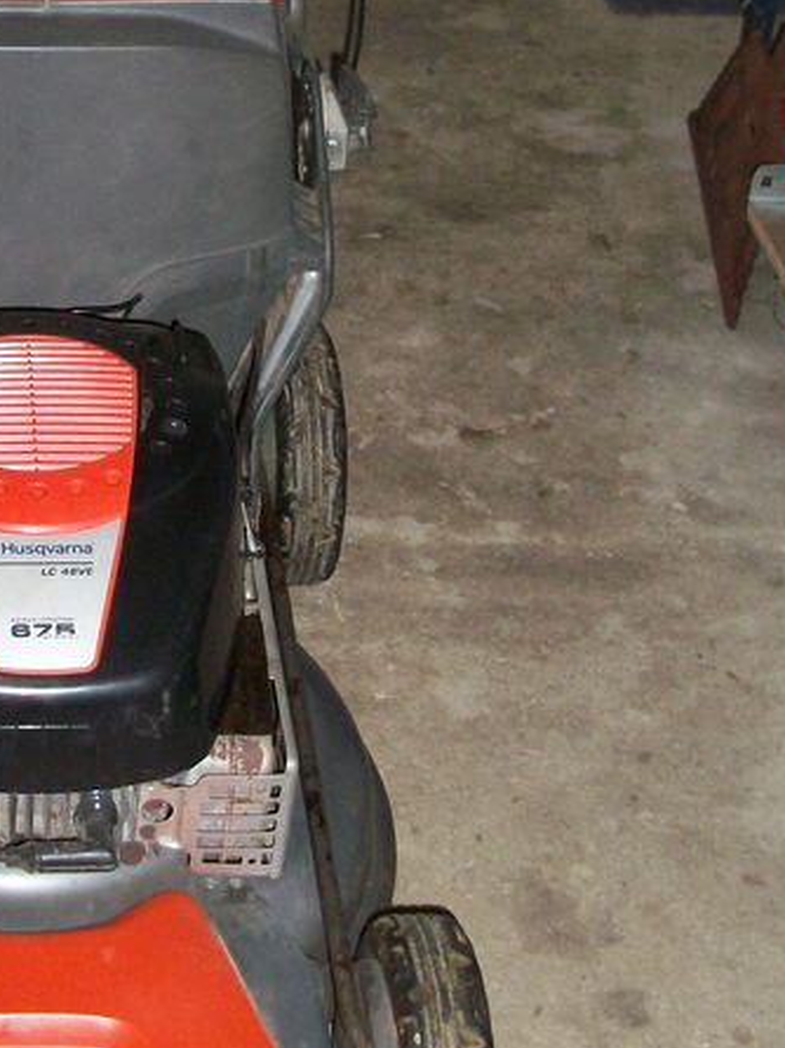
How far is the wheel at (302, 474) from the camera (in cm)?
201.2
